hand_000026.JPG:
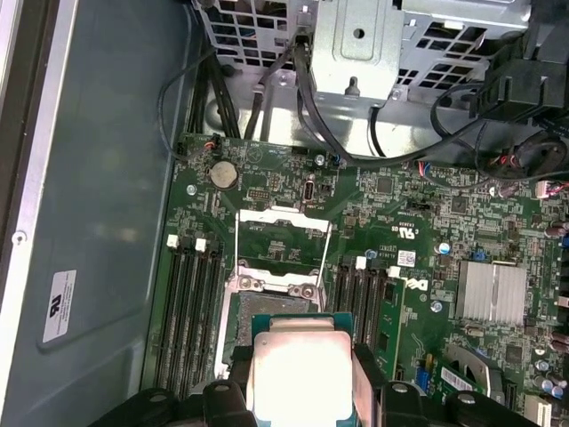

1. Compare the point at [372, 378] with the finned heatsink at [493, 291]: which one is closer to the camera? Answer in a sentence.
Checking the point at [372, 378] against the finned heatsink at [493, 291], the one with less depth is the point at [372, 378].
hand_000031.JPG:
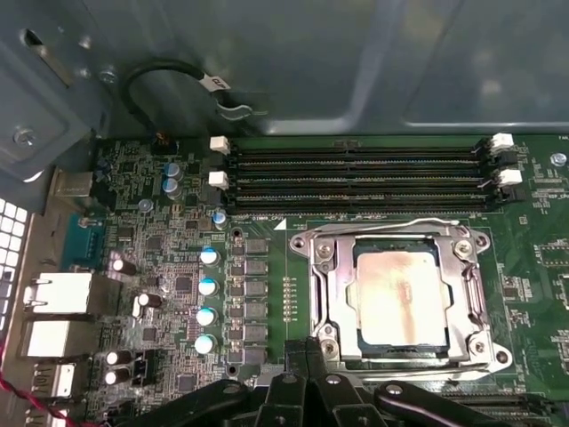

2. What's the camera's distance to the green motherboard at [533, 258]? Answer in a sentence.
Relative to the camera, the green motherboard at [533, 258] sits at a depth of 0.179 meters.
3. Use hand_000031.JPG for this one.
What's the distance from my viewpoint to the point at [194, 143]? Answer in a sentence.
The distance from the camera to the point at [194, 143] is 0.201 meters.
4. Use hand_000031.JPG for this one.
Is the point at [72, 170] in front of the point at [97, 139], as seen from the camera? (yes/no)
yes
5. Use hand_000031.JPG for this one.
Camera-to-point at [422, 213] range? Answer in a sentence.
The camera sees the point at [422, 213] at a depth of 0.187 meters.
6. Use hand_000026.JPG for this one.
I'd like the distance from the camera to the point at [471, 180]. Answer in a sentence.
Along the camera's viewing axis, the point at [471, 180] is 0.270 meters out.
